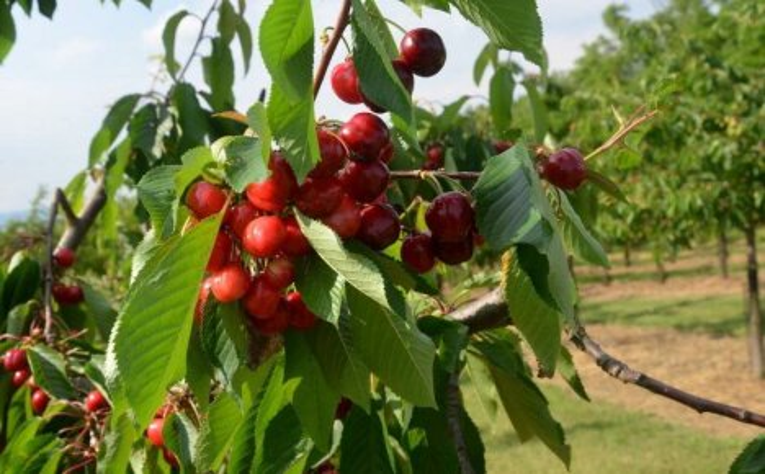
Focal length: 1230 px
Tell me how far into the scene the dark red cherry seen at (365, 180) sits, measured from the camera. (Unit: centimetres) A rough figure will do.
About 56 centimetres
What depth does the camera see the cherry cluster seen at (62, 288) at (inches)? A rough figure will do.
About 46 inches
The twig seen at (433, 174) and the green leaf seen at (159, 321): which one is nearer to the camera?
The green leaf
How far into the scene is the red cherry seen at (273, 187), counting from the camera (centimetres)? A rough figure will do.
About 53 centimetres
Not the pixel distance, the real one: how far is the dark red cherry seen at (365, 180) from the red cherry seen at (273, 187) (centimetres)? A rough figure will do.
About 5 centimetres
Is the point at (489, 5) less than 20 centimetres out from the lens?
No
